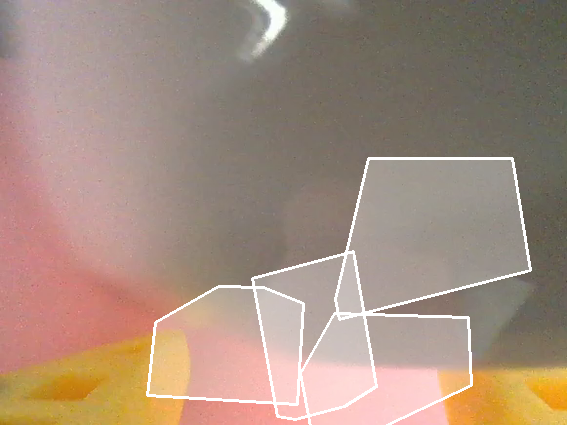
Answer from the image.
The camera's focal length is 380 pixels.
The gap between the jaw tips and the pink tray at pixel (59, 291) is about 6 centimetres.
